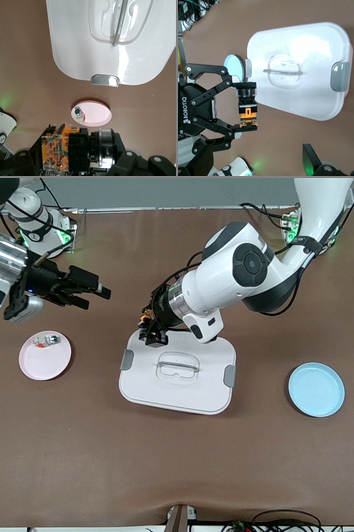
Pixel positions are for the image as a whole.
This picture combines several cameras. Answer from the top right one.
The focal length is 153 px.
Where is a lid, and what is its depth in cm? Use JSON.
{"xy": [313, 55], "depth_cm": 36.4}
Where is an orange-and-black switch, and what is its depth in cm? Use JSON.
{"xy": [247, 106], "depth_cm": 24.5}
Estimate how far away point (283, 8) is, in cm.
57.4
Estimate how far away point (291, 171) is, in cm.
68.2
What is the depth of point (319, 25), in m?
0.343
